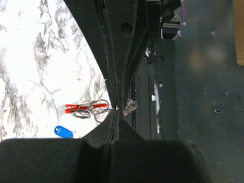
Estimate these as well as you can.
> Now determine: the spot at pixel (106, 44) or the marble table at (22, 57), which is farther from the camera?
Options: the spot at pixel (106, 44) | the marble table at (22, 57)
the marble table at (22, 57)
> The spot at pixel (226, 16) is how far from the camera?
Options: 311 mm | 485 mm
485 mm
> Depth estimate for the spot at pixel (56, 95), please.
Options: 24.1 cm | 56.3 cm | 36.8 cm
36.8 cm
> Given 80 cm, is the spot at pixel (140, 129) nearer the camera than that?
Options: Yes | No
Yes
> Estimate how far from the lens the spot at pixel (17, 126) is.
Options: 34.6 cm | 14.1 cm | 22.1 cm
34.6 cm
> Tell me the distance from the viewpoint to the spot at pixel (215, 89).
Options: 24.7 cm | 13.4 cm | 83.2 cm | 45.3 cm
45.3 cm
